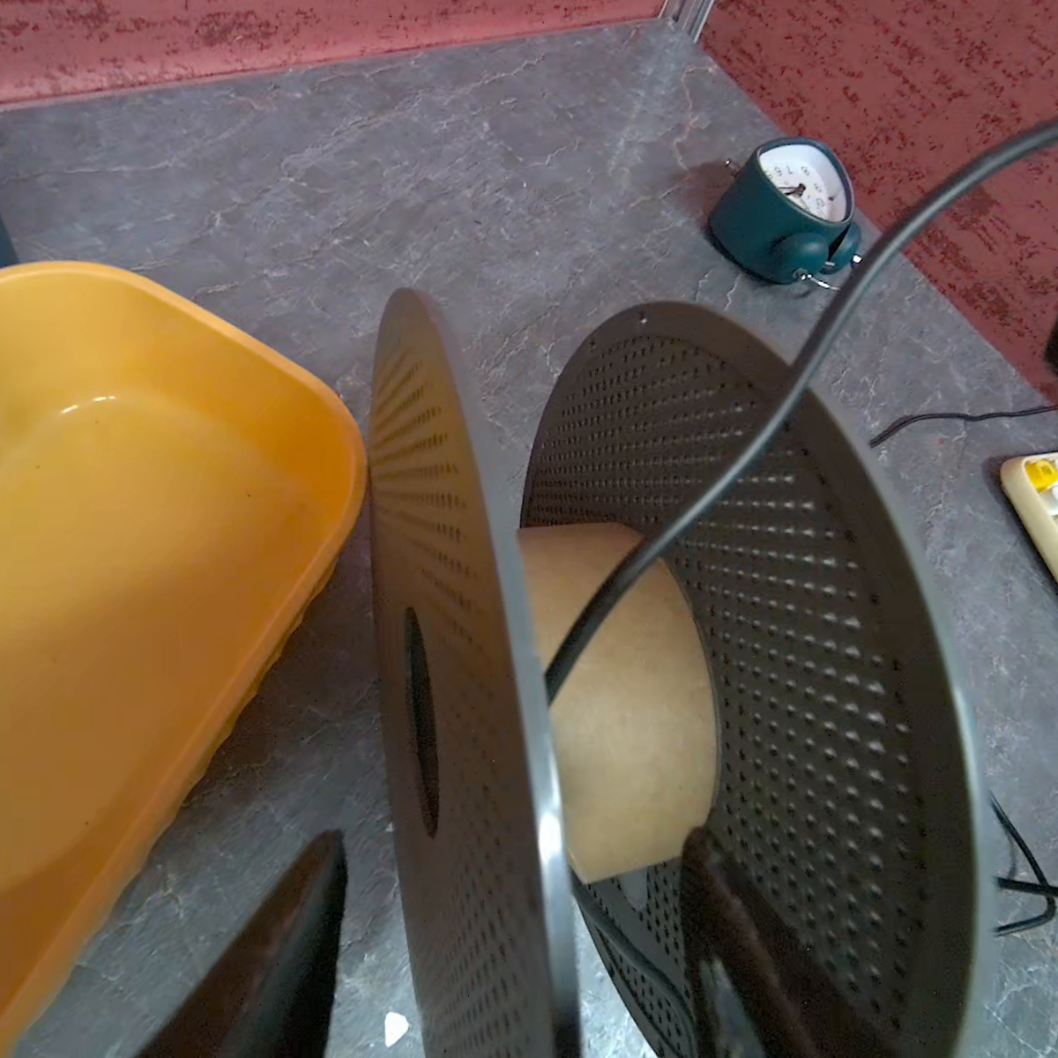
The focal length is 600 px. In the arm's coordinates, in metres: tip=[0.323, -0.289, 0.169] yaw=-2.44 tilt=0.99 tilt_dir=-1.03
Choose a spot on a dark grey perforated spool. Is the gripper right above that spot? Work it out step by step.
Dark grey perforated spool: pixel (527, 994)
Where the gripper would land: (506, 869)
Error right in the picture ≈ -0.003 m
Error up in the picture ≈ -0.012 m
Picture right, in the arm's axes = (cos(yaw), sin(yaw)) = (cos(-2.44), sin(-2.44)) = (-0.764, -0.645)
Picture up, in the arm's axes = (-sin(yaw), cos(yaw)) = (0.645, -0.764)
Move = error right · picture right + error up · picture up = -0.003 · (-0.764, -0.645) + (-0.012) · (0.645, -0.764) = (-0.005, 0.011) m
Target = tip + move = (0.323, -0.289) + (-0.005, 0.011) = (0.318, -0.278) m
Length of the move = √((-0.005)² + 0.011²) = 0.012 m
Lined up (within 0.02 m)? 0.012 < 0.02, so yes
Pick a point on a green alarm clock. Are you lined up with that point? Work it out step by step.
Green alarm clock: pixel (779, 222)
Where the gripper would land: (506, 869)
Error right in the picture ≈ 0.219 m
Error up in the picture ≈ 0.362 m
Picture right, in the arm's axes = (cos(yaw), sin(yaw)) = (cos(-2.44), sin(-2.44)) = (-0.764, -0.645)
Picture up, in the arm's axes = (-sin(yaw), cos(yaw)) = (0.645, -0.764)
Move = error right · picture right + error up · picture up = 0.219 · (-0.764, -0.645) + 0.362 · (0.645, -0.764) = (0.066, -0.418) m
Target = tip + move = (0.323, -0.289) + (0.066, -0.418) = (0.389, -0.707) m
Length of the move = √(0.066² + (-0.418)²) = 0.423 m
Lined up (within 0.02 m)? 0.423 ≥ 0.02, so no
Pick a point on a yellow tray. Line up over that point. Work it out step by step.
Yellow tray: pixel (3, 556)
Where the gripper would land: (506, 869)
Error right in the picture ≈ -0.168 m
Error up in the picture ≈ 0.104 m
Picture right, in the arm's axes = (cos(yaw), sin(yaw)) = (cos(-2.44), sin(-2.44)) = (-0.764, -0.645)
Picture up, in the arm's axes = (-sin(yaw), cos(yaw)) = (0.645, -0.764)
Move = error right · picture right + error up · picture up = -0.168 · (-0.764, -0.645) + 0.104 · (0.645, -0.764) = (0.195, 0.029) m
Target = tip + move = (0.323, -0.289) + (0.195, 0.029) = (0.518, -0.260) m
Length of the move = √(0.195² + 0.029²) = 0.197 m
Already lined up (within 0.02 m)? 0.197 ≥ 0.02, so no
